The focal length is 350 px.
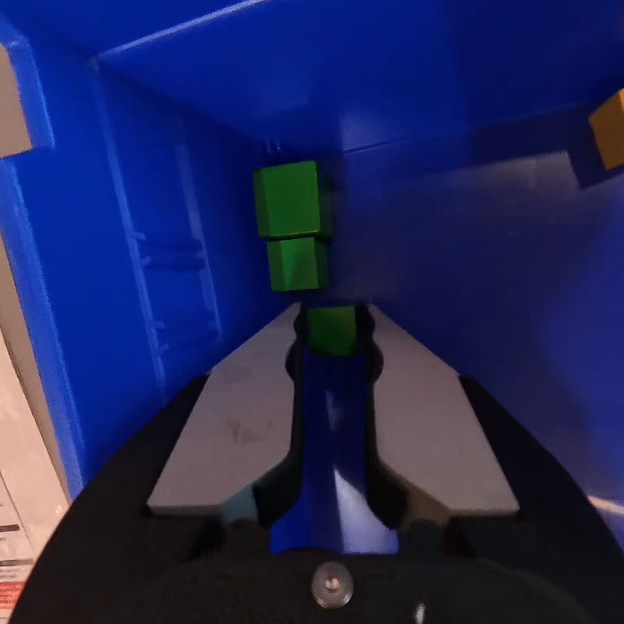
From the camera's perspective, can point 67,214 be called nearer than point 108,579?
No

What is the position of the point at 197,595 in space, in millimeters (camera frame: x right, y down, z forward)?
(-16, 39, 47)

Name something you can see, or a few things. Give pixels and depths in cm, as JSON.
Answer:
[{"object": "blue box", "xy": [189, 58], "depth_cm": 9.6}, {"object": "green cube", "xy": [332, 333], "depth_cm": 13.6}]

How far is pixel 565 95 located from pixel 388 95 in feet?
0.202

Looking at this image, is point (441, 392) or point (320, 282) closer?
point (441, 392)

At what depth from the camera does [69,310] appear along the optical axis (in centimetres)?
8.0

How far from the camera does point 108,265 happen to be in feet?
0.295

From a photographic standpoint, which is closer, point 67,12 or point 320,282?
point 67,12

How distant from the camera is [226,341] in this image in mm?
125

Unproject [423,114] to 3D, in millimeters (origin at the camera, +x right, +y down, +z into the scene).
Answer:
(40, -68, 126)

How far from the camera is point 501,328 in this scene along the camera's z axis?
13.9 centimetres

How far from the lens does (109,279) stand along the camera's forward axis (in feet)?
0.295

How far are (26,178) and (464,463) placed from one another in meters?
0.105

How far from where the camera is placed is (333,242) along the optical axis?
0.513ft

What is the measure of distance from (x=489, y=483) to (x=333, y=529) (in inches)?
5.35

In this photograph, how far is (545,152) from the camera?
12.9cm

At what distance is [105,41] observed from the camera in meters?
0.089

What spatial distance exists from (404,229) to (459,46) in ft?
0.206
